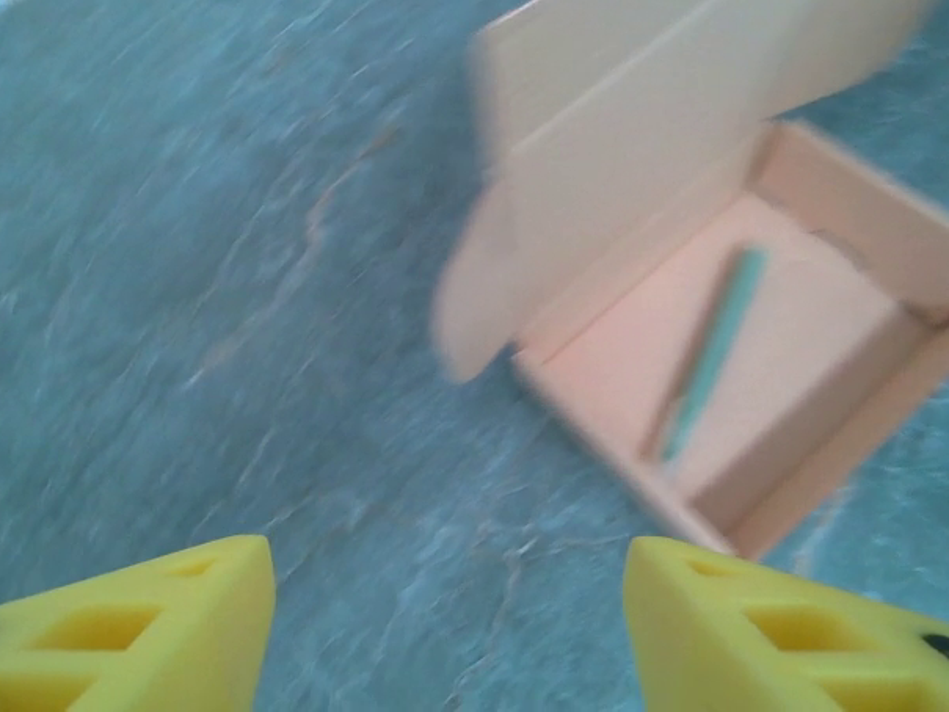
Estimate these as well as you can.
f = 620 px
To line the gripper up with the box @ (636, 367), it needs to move 8.1cm to the right.
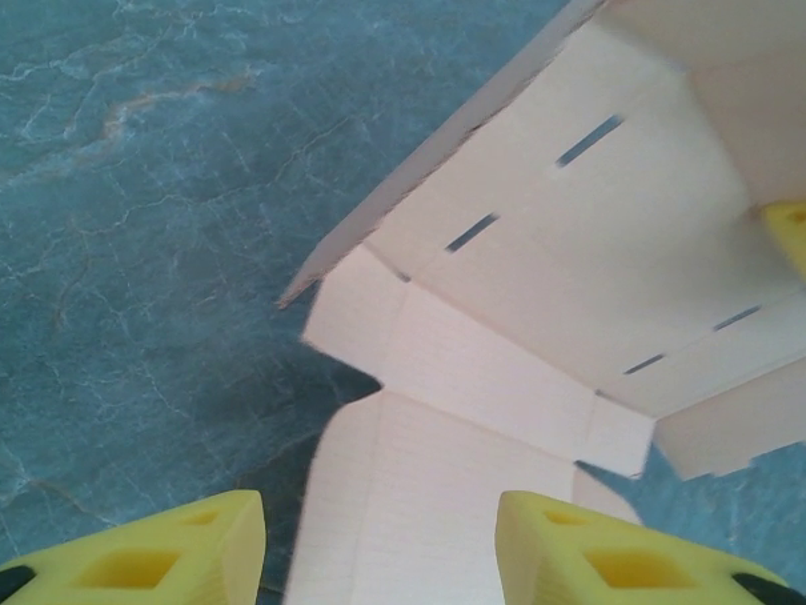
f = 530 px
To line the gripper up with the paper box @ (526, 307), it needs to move 6.0cm to the right.
